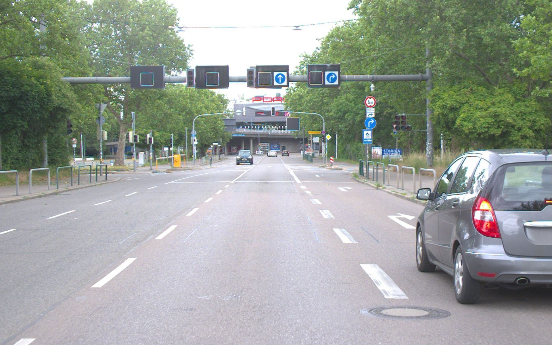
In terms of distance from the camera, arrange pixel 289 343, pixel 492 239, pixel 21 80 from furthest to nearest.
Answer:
pixel 21 80
pixel 492 239
pixel 289 343

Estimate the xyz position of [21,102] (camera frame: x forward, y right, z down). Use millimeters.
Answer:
(45116, -11570, -3017)

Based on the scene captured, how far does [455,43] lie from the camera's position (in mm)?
44674

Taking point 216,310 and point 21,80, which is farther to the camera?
point 21,80

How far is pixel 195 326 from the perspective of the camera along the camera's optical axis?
28.1 ft

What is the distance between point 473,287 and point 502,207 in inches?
34.6

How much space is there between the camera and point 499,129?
4275cm

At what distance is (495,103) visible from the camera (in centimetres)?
4414

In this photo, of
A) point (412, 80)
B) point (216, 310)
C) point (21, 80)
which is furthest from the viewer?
point (412, 80)

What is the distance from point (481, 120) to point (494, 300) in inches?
1399

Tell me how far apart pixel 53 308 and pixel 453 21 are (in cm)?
3775

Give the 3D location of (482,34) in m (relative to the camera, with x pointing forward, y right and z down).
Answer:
(47.00, 9.94, -6.40)

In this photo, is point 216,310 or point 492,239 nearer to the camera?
point 492,239

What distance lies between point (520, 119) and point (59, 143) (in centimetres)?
2602

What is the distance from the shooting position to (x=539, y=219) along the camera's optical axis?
887 centimetres

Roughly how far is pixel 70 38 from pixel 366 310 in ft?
104

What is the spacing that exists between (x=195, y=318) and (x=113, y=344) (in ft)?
4.09

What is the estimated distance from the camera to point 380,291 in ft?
35.2

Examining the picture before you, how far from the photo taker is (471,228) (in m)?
8.87

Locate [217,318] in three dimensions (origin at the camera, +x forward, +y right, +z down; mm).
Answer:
(8931, -516, 1347)

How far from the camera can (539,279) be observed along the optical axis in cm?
879

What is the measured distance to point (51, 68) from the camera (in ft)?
152

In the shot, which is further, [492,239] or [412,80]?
[412,80]
